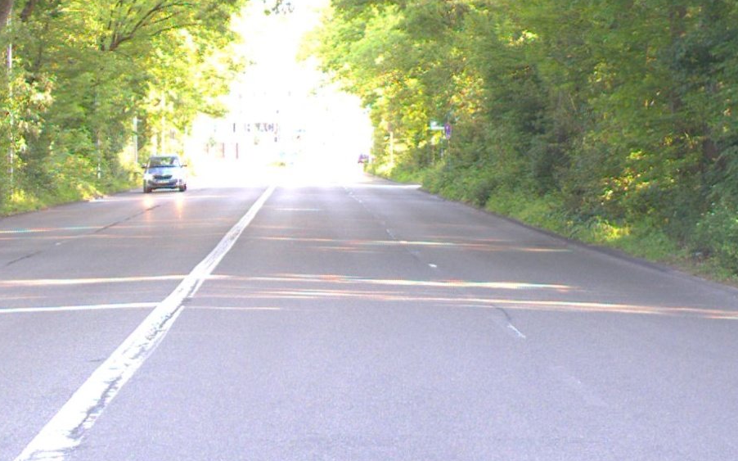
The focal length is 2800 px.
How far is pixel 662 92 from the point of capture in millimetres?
44058

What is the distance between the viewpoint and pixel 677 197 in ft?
135

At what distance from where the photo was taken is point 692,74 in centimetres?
4445

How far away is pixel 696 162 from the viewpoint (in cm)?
4277

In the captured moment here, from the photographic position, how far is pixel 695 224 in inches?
1667

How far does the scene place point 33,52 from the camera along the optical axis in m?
78.3

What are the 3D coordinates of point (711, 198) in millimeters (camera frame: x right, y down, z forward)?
(5022, -463, 41244)

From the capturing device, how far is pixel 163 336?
2198 cm

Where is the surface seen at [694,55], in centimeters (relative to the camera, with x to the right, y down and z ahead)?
(459, -245, 3962)

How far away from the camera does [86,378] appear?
59.6 feet

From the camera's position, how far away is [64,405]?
16284mm

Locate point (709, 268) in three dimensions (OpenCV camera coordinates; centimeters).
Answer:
(440, 48, 3639)

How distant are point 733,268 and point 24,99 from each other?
125ft
